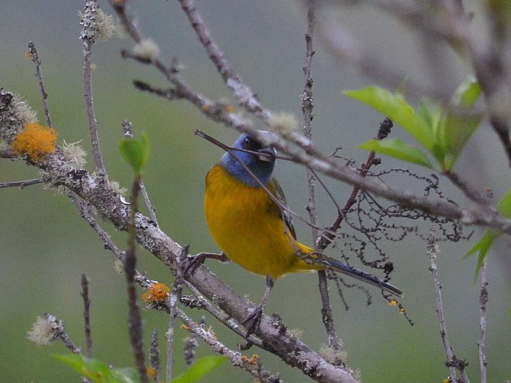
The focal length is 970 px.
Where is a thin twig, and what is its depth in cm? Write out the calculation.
Location: (439, 312)
Edge pixels: (431, 227), (456, 381)
Size in the image = sqrt((456 - 431)^2 + (381 - 227)^2) = 156 px
True size ≈ 9.1 cm
Depth = focal length * true size / size in the image = 970 * 9.1 / 156 = 56.6 cm
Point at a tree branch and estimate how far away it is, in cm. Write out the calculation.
Location: (40, 80)
Edge pixels: (30, 40), (50, 127)
Size in the image = sqrt((50 - 30)^2 + (127 - 40)^2) = 89 px
True size ≈ 5.8 cm
Depth = focal length * true size / size in the image = 970 * 5.8 / 89 = 63.2 cm
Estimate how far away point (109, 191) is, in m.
0.602
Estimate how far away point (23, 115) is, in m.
0.599
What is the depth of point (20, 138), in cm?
59.0
